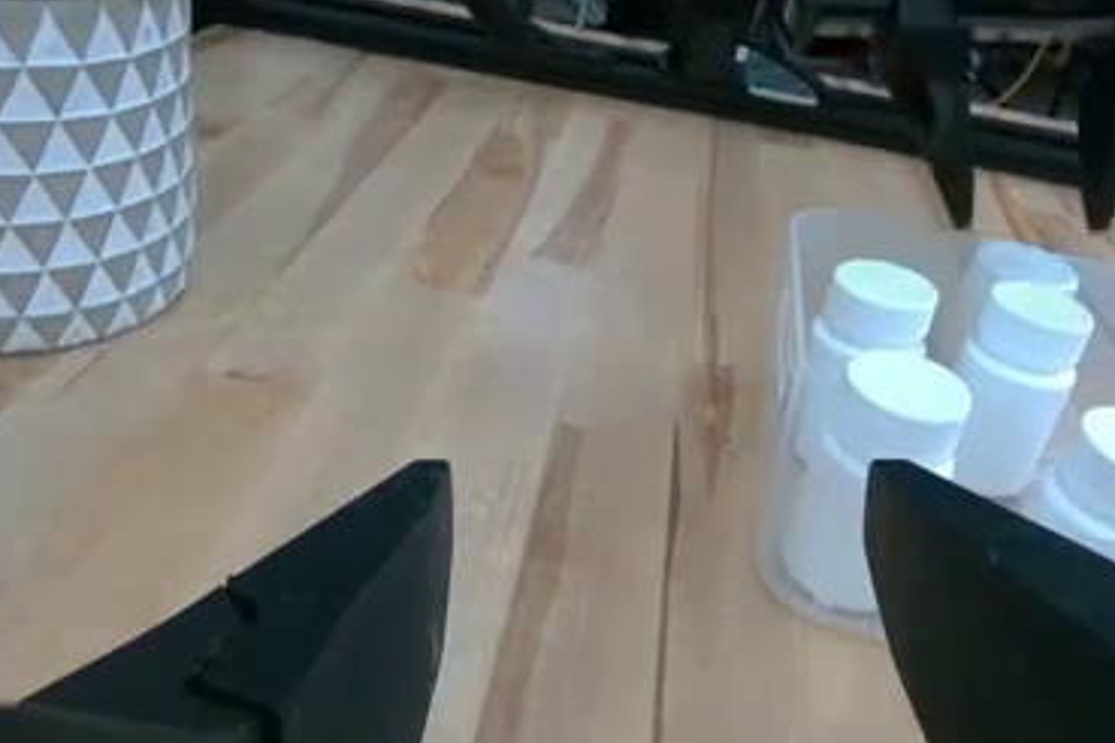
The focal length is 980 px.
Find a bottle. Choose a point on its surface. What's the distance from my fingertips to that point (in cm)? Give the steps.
Where the fingertips would meet: pixel (686, 510), depth ≈ 10.9 cm
Bottle: pixel (1022, 354), depth ≈ 31.8 cm
Forward = object depth − fingertip depth = 31.8 − 10.9 = 20.9 cm
Right of the fingertips ≈ 13.0 cm
Down from the fingertips ≈ -1.5 cm
Straight-line distance = √(forward² + right² + down²) = √(20.9² + 13.0² + (-1.5)²) = 24.7 cm
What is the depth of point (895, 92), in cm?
40.1
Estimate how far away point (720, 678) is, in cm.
27.4
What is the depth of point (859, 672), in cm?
28.5
